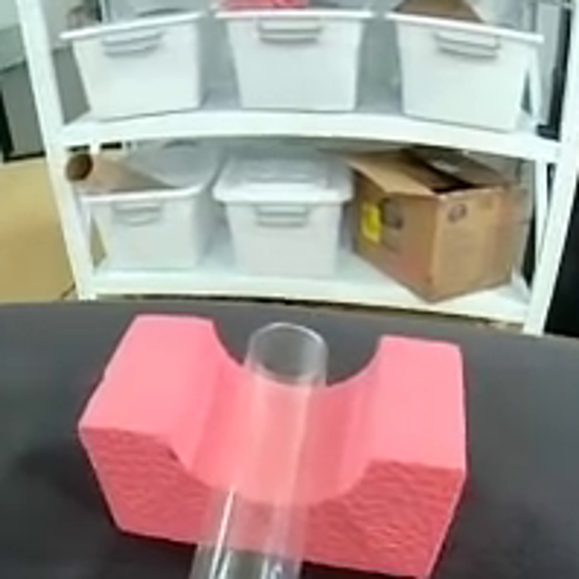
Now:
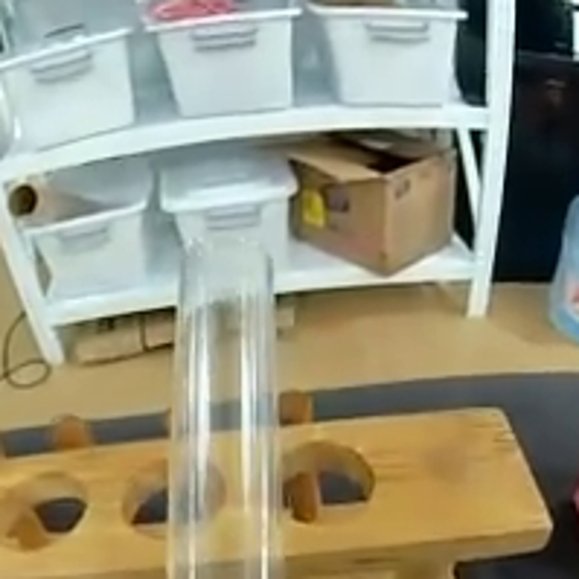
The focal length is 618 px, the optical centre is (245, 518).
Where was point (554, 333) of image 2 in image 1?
out of view
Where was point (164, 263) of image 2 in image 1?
[215, 252]
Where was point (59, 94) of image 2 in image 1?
[126, 69]
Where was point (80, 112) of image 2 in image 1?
[145, 88]
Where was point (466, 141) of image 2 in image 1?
[542, 178]
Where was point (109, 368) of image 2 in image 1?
hidden
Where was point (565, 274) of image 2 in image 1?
out of view
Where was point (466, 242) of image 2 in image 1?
[526, 284]
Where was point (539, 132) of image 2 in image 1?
out of view
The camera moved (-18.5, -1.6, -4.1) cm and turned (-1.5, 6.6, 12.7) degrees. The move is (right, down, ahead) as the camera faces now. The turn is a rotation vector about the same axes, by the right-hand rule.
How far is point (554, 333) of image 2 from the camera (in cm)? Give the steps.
Same point in image 1: out of view, so can't triangulate
Depth by eye ≈ 144.3 cm
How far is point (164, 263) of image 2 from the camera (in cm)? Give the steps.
Same point in image 1: (215, 252)
Lens distortion: too large to triangulate
Depth by eye ≈ 142.6 cm
